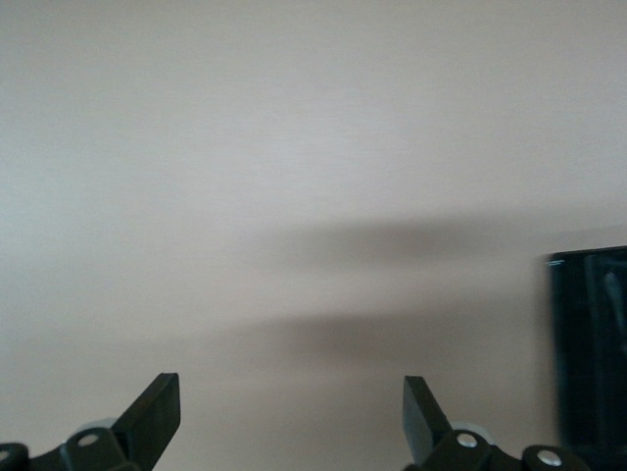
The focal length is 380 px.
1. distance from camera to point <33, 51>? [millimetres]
The depth is 275 millimetres.
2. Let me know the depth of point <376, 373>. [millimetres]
I'd say 281 millimetres.
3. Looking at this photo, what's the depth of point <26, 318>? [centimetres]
Roughly 30.5 centimetres.
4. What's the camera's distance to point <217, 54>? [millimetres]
About 262 millimetres from the camera.
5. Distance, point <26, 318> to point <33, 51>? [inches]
Approximately 8.1 inches.
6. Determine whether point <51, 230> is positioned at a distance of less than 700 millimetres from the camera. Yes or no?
Yes
